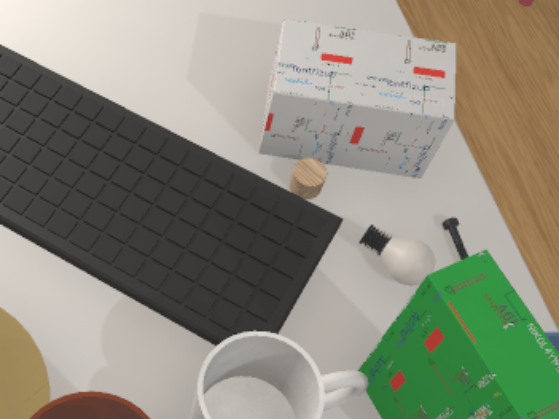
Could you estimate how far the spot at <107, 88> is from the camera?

69.5 cm

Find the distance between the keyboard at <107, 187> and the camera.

63.3 cm

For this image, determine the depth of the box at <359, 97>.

62.5 cm

